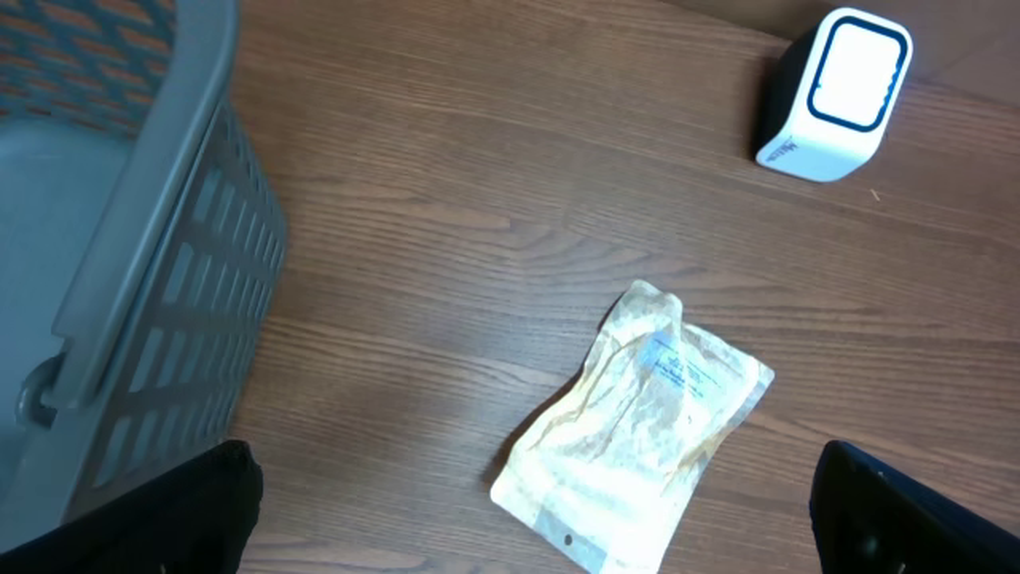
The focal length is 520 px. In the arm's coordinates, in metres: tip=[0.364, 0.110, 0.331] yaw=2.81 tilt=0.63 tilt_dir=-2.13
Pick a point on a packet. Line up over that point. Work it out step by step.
Packet: pixel (608, 463)
Going straight down, the gripper lands at: (442, 393)
Offset right in the image: about 0.132 m
Offset up in the image: about -0.054 m
Image right, in the arm's axes = (cos(yaw), sin(yaw)) = (cos(2.81), sin(2.81)) = (-0.946, 0.326)
Image up, in the arm's axes = (-sin(yaw), cos(yaw)) = (-0.326, -0.946)
Move = offset right * image right + offset up * image up = 0.132 * (-0.946, 0.326) + (-0.054) * (-0.326, -0.946) = (-0.107, 0.094) m
New position = tip + move = (0.364, 0.110) + (-0.107, 0.094) = (0.257, 0.204) m
Length of the move = sqrt((-0.107)^2 + 0.094^2) = 0.142 m
Lined up already (within 0.02 m)? 0.142 >= 0.02, so no
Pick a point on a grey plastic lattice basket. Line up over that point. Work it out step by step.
Grey plastic lattice basket: pixel (144, 228)
Going straight down, the gripper lands at: (442, 393)
Offset right in the image: about -0.104 m
Offset up in the image: about 0.060 m
Image right, in the arm's axes = (cos(yaw), sin(yaw)) = (cos(2.81), sin(2.81)) = (-0.946, 0.326)
Image up, in the arm's axes = (-sin(yaw), cos(yaw)) = (-0.326, -0.946)
Move = offset right * image right + offset up * image up = -0.104 * (-0.946, 0.326) + 0.060 * (-0.326, -0.946) = (0.079, -0.091) m
New position = tip + move = (0.364, 0.110) + (0.079, -0.091) = (0.443, 0.019) m
Length of the move = sqrt(0.079^2 + (-0.091)^2) = 0.121 m
Lined up already (within 0.02 m)? 0.121 >= 0.02, so no
